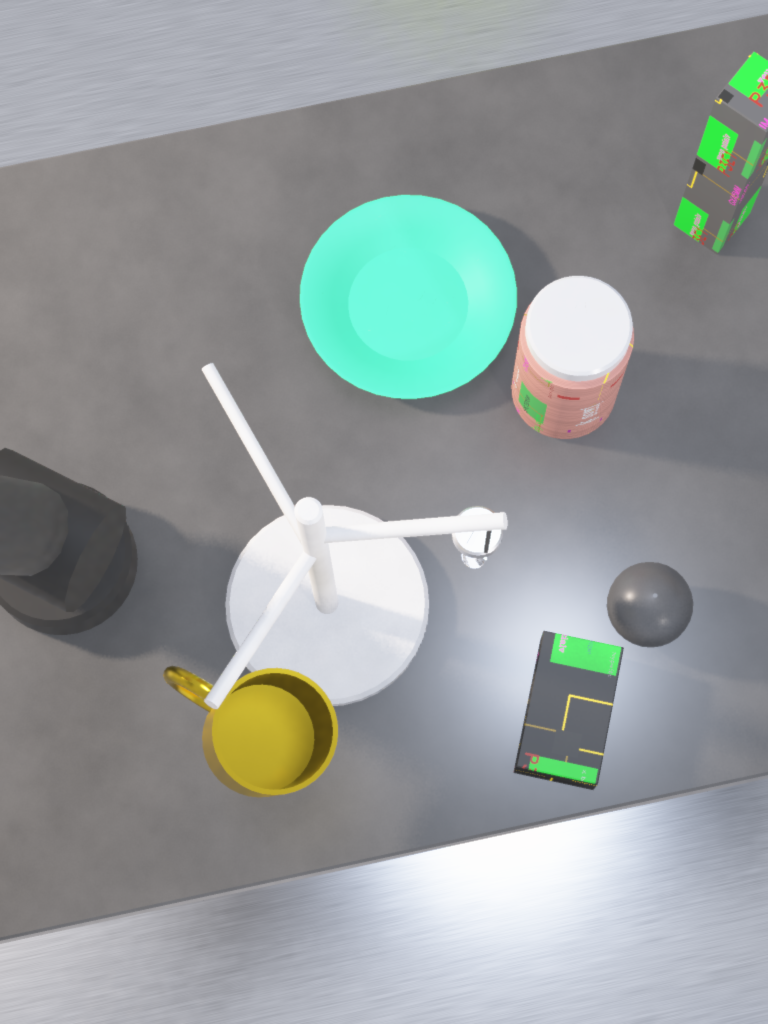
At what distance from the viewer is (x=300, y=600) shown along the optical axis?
50.97 inches

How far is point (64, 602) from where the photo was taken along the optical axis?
120.0cm

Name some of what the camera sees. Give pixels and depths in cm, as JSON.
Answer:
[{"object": "ball", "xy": [650, 604], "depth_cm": 124.8}, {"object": "box", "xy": [729, 159], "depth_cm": 123.8}]

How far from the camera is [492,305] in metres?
1.35

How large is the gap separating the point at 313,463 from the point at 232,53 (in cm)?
102.4

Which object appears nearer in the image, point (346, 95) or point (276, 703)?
point (276, 703)

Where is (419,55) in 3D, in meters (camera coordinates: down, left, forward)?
(-0.525, -0.041, 2.217)

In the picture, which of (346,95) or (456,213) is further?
(346,95)

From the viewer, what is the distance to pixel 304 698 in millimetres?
1184

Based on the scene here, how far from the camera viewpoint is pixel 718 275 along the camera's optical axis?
1.36m

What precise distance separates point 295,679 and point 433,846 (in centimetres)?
20.1

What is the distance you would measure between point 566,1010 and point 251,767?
33.95 inches

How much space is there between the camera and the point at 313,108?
1.40m

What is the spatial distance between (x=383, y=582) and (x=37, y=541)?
0.26 meters

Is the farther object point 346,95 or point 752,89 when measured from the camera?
point 346,95

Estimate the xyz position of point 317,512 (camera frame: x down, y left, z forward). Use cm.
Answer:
(0.0, 3.6, 105.7)

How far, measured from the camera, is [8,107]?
2207 mm

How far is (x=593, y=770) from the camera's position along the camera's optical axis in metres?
1.24
